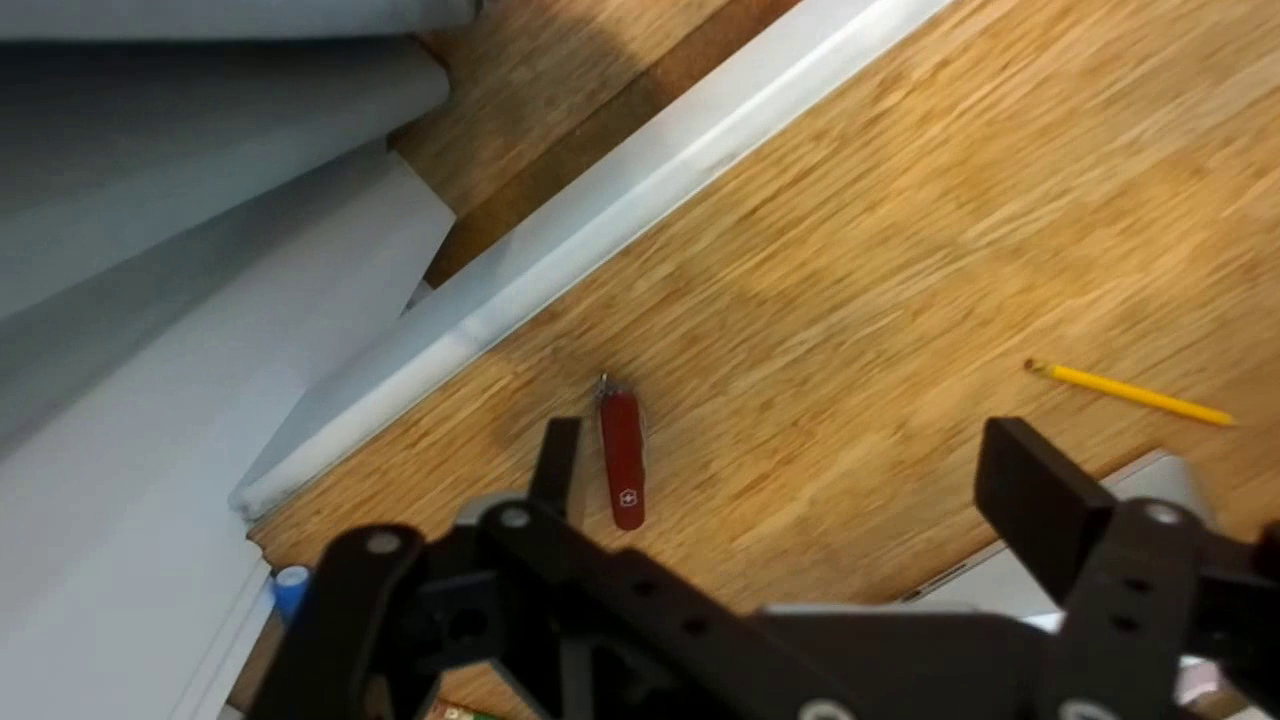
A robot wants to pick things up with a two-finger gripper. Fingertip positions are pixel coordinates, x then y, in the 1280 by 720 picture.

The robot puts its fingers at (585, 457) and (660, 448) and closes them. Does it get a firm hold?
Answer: Yes

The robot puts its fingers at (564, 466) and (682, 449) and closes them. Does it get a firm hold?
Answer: Yes

